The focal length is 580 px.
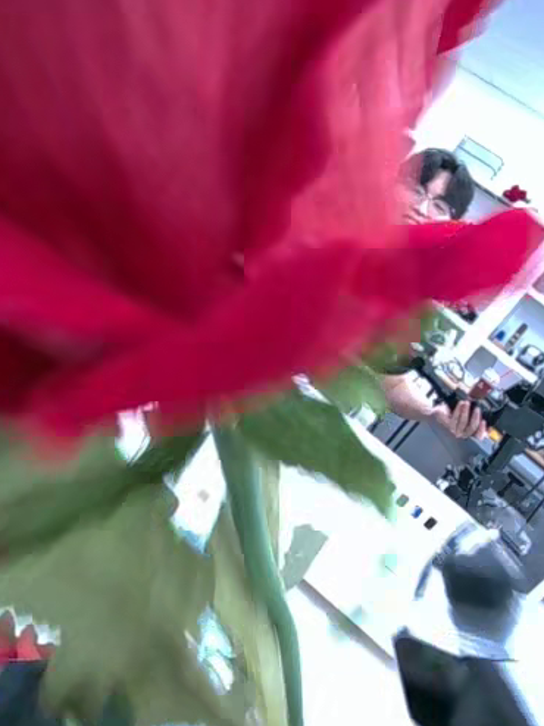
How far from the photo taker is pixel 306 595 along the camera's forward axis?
0.62 m

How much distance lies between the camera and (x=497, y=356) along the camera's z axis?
5.16 meters

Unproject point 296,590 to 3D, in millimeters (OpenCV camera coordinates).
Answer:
(26, 247, 615)

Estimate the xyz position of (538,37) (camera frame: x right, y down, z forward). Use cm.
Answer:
(203.3, -248.5, 450.1)

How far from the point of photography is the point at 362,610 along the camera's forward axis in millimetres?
617

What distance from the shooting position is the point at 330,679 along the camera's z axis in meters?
0.53

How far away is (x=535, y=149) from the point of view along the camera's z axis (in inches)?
206.67

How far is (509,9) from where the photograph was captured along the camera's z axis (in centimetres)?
445.3

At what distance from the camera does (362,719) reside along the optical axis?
51.0 centimetres

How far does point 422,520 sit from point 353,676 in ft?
1.03

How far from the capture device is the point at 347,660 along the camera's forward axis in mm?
568

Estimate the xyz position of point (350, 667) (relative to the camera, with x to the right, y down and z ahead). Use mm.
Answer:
(79, 306, 561)

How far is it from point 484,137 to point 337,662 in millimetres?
5707

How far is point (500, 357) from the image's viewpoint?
5155mm
